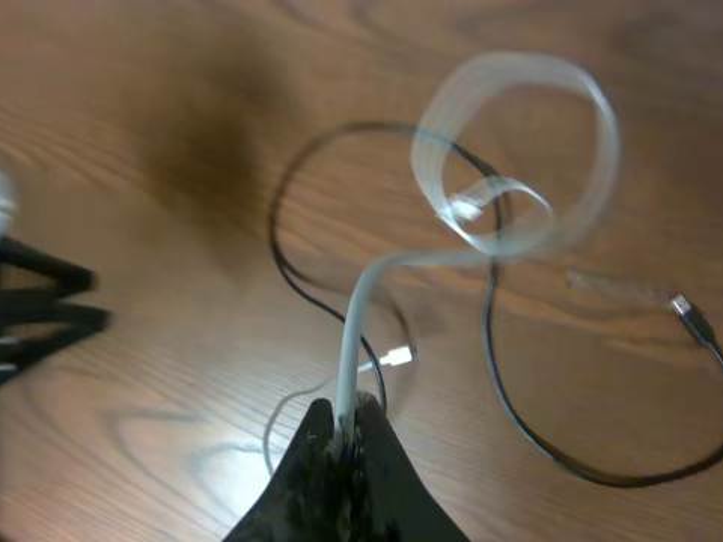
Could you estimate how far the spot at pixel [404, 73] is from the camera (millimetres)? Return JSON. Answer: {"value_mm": 463}
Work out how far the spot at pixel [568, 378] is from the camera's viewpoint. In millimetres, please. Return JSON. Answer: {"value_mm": 410}
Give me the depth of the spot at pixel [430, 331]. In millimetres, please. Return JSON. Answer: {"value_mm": 432}
